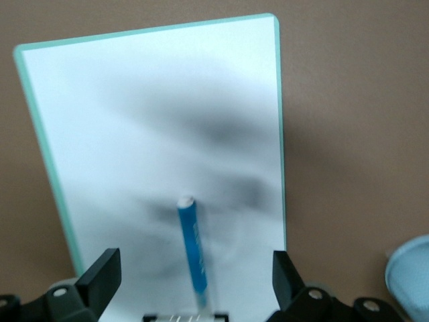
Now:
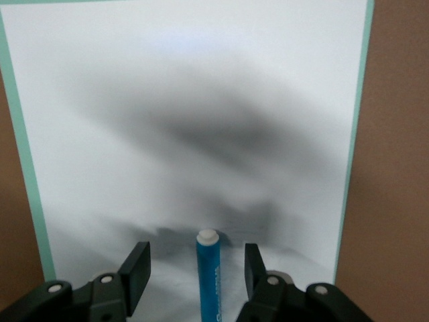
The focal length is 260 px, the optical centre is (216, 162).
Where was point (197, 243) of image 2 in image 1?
[177, 207]
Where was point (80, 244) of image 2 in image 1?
[91, 211]
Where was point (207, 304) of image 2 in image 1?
[188, 252]
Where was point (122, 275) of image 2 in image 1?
on the gripper
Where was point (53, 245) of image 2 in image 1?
[71, 213]
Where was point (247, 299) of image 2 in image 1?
[220, 249]
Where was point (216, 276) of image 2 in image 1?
[193, 229]
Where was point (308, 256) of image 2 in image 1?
[263, 212]
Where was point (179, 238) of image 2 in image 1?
[165, 202]
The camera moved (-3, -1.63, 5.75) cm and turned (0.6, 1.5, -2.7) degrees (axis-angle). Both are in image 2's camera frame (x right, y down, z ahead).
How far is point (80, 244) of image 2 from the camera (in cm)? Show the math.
Match in image 1: (91, 211)
Lens distortion: small
With the camera's turn undone = (91, 211) rotated by (-0.6, -1.5, 2.7) degrees = (80, 208)
Disparity in y = 208 - 244 = -36 px
Pixels from centre = 208 - 162 = 46 px
Depth = (focal length · move down - pixels from centre · move ahead) / disparity = (260 · (-1.63) - 46 · 5.75) / (-36) = (-423.8 - 264.5) / (-36) = -688.3 / (-36) = 19.1 cm
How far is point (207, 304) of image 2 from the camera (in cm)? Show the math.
Match in image 1: (188, 252)
Lens distortion: small
With the camera's turn undone = (188, 252) rotated by (-0.6, -1.5, 2.7) degrees = (177, 254)
Disparity in y = 254 - 304 = -50 px
Pixels from centre = 254 - 162 = 92 px
Depth = (focal length · move down - pixels from centre · move ahead) / disparity = (260 · (-1.63) - 92 · 5.75) / (-50) = (-423.8 - 529) / (-50) = -952.8 / (-50) = 19.1 cm
